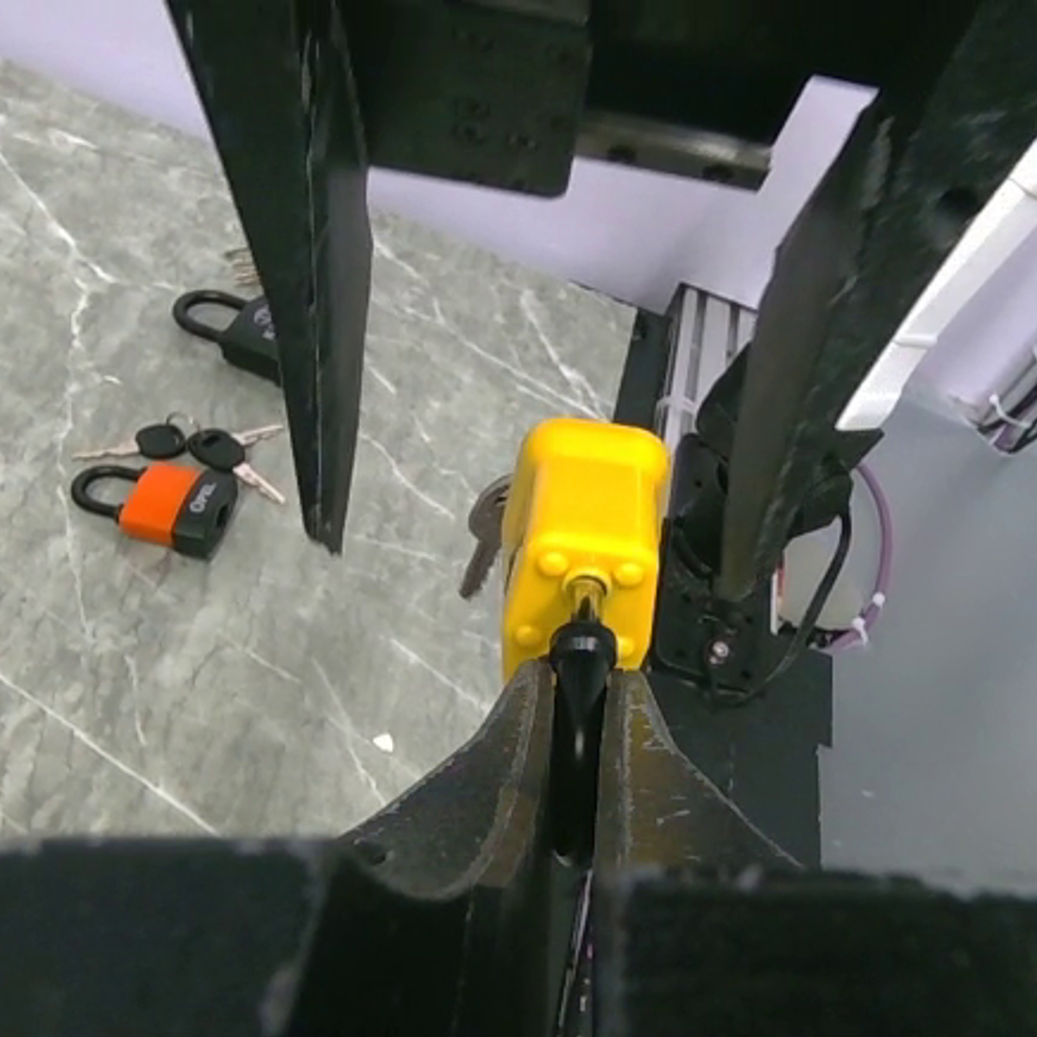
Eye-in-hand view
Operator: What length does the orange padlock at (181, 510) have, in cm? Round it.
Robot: 8
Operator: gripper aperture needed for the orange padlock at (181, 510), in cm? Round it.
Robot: 4
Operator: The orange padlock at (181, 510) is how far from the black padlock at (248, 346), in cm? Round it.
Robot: 13
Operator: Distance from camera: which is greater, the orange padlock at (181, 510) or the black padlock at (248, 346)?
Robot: black padlock
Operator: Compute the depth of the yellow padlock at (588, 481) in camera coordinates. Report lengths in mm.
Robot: 159
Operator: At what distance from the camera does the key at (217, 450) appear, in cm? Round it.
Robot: 50
